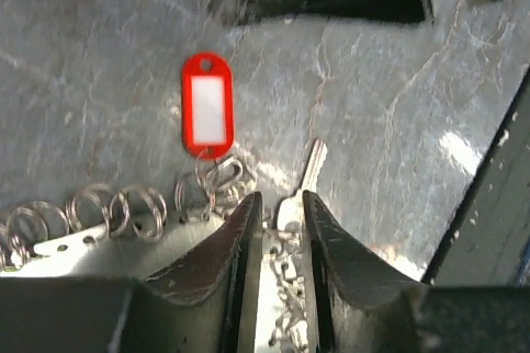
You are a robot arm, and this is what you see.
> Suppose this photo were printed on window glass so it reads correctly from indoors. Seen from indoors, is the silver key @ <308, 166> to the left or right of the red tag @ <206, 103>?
right
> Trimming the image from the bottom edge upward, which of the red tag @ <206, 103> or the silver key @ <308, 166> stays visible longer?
the red tag
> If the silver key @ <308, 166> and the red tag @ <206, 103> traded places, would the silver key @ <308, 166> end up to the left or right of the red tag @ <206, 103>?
left
